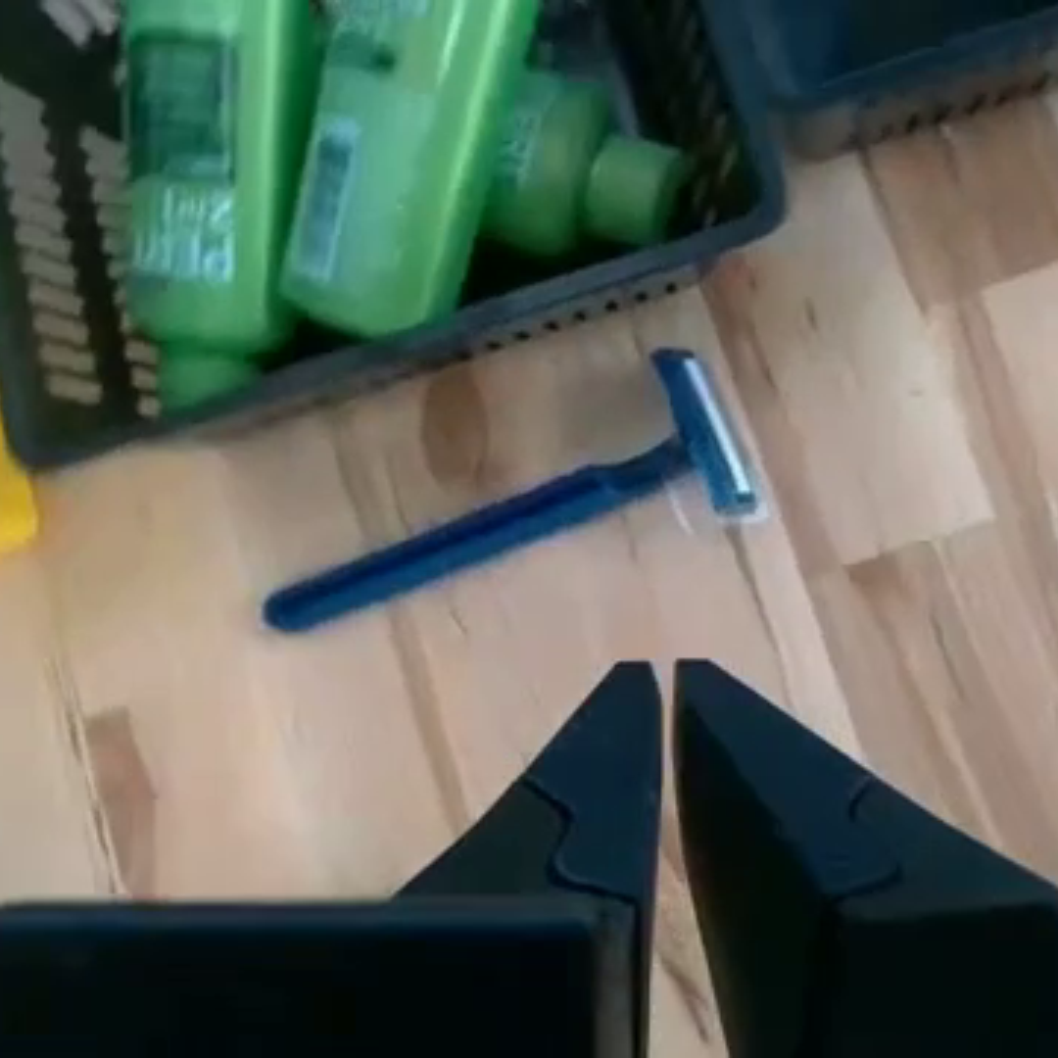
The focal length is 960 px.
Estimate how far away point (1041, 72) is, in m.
0.191
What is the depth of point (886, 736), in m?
0.205
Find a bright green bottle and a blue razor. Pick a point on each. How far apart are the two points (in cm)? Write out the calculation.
Bright green bottle: at (589, 180), depth ≈ 20.3 cm
Blue razor: at (700, 451), depth ≈ 20.1 cm
Gap in the image plane ≈ 6.3 cm
Depth gap = 20.3 - 20.1 = 0.2 cm
Straight-line distance = √(gap in the image plane² + depth gap²) = √(6.3² + 0.2²) = 6.3 cm
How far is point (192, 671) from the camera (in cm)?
22.8
